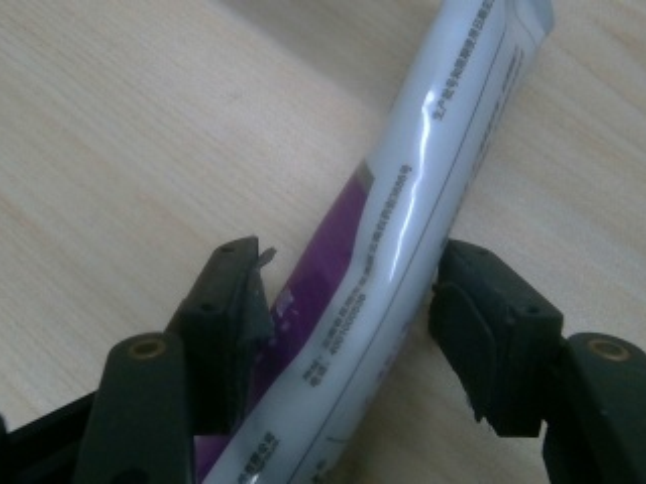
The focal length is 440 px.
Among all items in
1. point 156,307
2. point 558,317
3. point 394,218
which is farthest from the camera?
point 156,307

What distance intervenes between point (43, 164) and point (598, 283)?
0.162m

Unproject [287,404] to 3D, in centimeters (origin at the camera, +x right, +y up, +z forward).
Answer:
(-0.6, -2.8, 7.6)

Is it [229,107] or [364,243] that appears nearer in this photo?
[364,243]

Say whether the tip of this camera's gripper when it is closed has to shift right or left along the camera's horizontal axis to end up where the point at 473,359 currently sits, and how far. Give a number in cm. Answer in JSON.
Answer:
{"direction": "right", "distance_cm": 2.2}

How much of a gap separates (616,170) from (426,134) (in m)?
0.072

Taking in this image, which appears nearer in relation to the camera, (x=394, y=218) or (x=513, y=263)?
(x=394, y=218)

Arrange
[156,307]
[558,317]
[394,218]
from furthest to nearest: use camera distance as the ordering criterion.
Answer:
[156,307], [394,218], [558,317]

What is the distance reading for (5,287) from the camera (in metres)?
0.121

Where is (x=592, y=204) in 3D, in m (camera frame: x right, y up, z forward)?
(0.075, 0.010, 0.124)

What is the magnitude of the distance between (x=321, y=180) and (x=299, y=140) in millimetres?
14

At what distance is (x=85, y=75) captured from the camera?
13.2 cm

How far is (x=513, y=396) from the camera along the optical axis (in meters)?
0.072

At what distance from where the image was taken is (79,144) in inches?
5.04

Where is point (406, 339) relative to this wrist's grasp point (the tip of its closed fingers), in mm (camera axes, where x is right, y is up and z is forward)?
(17, -20, 5)

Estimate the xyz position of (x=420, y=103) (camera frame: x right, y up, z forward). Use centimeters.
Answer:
(2.0, 2.8, 9.0)

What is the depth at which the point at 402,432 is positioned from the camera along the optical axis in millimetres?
114

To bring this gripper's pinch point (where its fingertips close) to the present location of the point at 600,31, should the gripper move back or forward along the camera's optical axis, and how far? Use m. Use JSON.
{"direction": "forward", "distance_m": 0.020}

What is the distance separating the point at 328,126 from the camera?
12.8 cm

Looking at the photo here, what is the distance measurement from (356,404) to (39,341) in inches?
3.54

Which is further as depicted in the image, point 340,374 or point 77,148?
point 77,148

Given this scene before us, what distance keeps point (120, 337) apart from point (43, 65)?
0.088 meters

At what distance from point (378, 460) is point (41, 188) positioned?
122 millimetres

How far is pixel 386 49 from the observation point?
0.132m

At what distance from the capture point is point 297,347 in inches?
3.08

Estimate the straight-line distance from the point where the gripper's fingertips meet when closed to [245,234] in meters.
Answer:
0.030

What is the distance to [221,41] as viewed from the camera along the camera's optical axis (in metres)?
0.133
